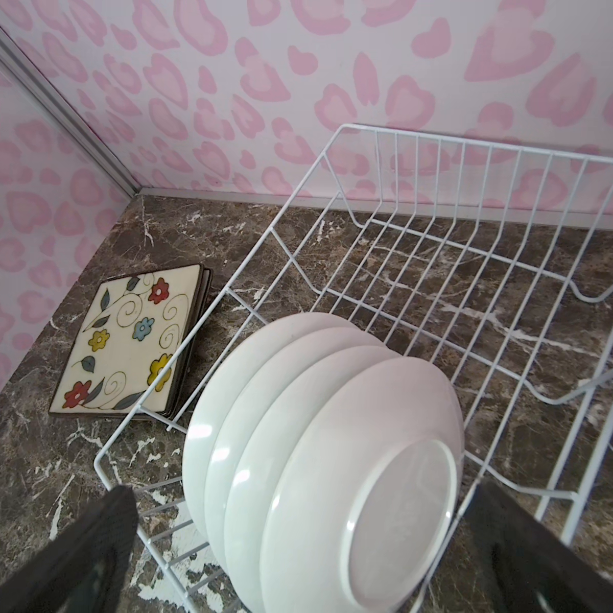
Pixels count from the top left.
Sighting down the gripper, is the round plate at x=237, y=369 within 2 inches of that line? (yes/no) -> no
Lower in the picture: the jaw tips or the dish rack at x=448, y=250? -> The jaw tips are lower in the picture.
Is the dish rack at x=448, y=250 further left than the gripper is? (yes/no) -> no
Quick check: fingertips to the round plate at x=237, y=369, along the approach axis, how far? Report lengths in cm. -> Still 12.8 centimetres.
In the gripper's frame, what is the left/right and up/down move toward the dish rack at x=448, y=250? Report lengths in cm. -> Shift 18.3 centimetres right and 4.3 centimetres down.
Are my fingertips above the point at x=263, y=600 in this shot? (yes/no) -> Yes.
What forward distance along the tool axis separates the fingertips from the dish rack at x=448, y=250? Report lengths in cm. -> 35.5 centimetres ahead.
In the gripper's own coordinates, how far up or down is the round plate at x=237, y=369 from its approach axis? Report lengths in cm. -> Move 5.0 centimetres down.
